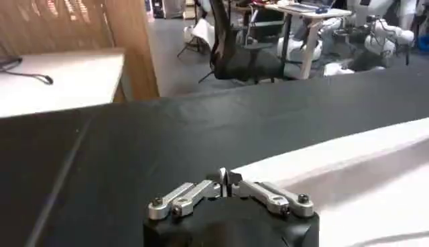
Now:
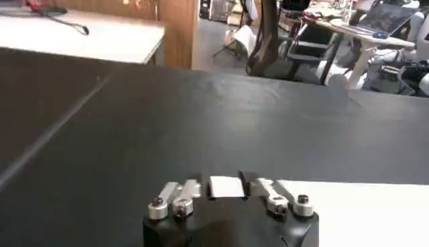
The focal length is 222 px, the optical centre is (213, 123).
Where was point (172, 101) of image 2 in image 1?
[148, 135]
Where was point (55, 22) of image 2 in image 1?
[15, 76]
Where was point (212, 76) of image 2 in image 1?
[176, 101]
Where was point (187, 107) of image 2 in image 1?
[161, 138]
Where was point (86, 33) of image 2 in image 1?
[50, 82]
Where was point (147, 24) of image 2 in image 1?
[105, 55]
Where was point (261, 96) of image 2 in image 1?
[221, 110]
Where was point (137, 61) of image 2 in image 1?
[107, 101]
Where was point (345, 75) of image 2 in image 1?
[301, 50]
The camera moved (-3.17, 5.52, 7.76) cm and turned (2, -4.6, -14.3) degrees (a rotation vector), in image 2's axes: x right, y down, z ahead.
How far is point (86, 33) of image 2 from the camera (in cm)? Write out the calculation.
Same point in image 1: (50, 82)
Lens distortion: small
With the camera's turn undone = (50, 82) rotated by (-2, 4.6, 14.3) degrees = (90, 57)
Shift in y = 57 − 33 = 24 px
Pixels from centre = 57 − 123 = -66 px
Depth = (focal length × move down − pixels from centre × move ahead) / shift = (222 × 5.52 − (-66) × 7.76) / 24 = (1225.44 − (-512.16)) / 24 = 1737.6 / 24 = 72.4 cm
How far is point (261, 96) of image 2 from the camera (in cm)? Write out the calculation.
Same point in image 1: (221, 110)
Lens distortion: small
With the camera's turn undone = (221, 110) rotated by (-2, 4.6, 14.3) degrees = (241, 122)
Shift in y = 122 − 96 = 26 px
Pixels from centre = 122 − 123 = -1 px
Depth = (focal length × move down − pixels from centre × move ahead) / shift = (222 × 5.52 − (-1) × 7.76) / 26 = (1225.44 − (-7.76)) / 26 = 1233.2 / 26 = 47.4 cm
